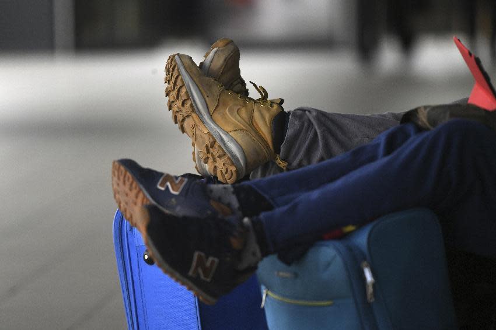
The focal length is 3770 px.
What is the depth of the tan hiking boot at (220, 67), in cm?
811.3
